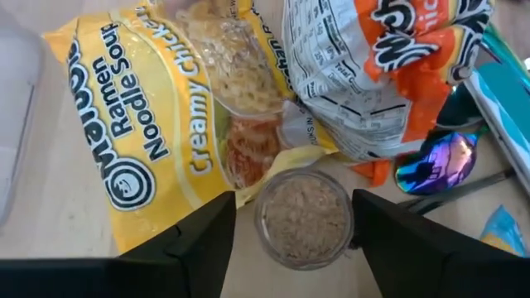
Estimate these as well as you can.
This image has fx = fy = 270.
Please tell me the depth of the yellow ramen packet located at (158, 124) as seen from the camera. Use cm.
11.7 cm
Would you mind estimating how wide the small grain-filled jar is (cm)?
3.6 cm
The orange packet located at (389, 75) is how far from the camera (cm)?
8.6 cm
